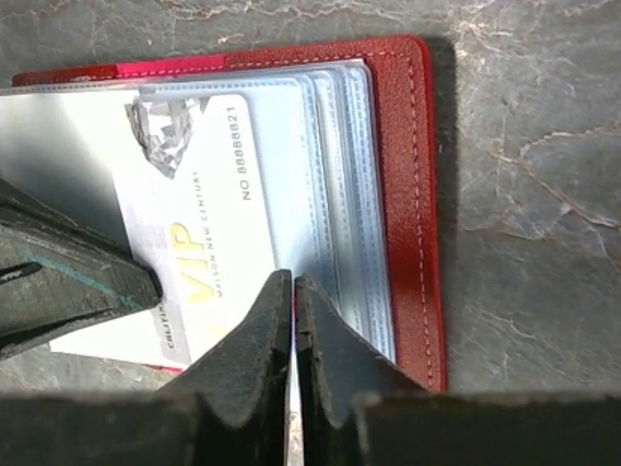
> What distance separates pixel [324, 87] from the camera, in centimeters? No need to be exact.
13 cm
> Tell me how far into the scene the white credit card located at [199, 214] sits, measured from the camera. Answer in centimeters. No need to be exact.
16 cm
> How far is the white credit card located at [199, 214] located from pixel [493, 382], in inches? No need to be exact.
3 in
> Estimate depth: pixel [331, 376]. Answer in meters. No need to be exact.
0.08 m
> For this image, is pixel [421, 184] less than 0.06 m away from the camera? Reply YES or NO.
NO
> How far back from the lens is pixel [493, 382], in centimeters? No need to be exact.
14 cm
